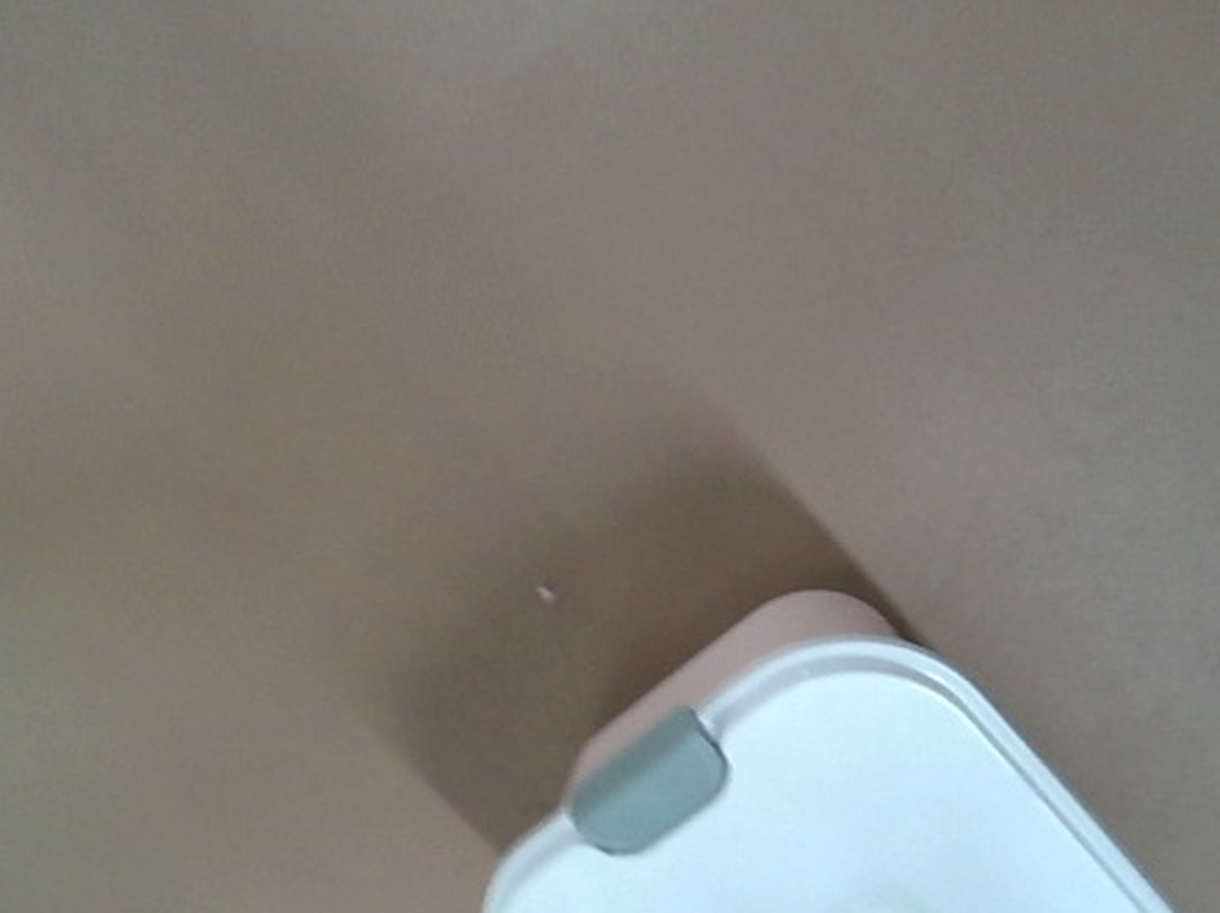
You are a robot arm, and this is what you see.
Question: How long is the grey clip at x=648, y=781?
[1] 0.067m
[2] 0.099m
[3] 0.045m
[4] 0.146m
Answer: [1] 0.067m

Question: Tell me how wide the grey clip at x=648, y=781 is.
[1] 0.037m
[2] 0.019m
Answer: [1] 0.037m

